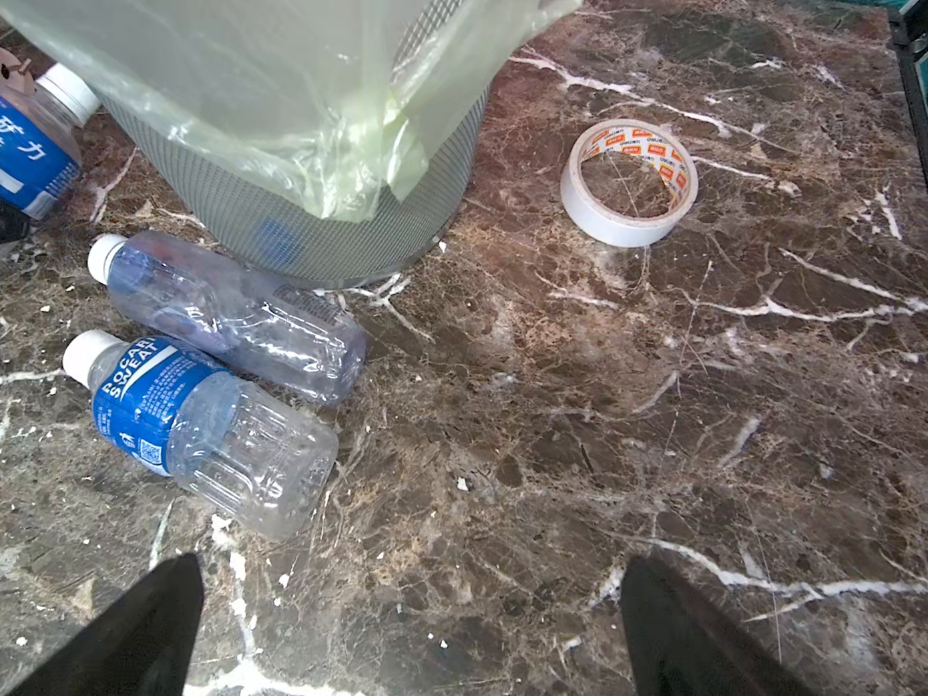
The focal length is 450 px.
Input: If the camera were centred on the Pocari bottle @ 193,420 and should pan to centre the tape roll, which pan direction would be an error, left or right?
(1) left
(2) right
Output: (1) left
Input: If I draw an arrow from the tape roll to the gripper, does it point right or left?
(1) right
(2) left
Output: (2) left
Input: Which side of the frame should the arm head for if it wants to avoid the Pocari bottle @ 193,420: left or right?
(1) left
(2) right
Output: (2) right
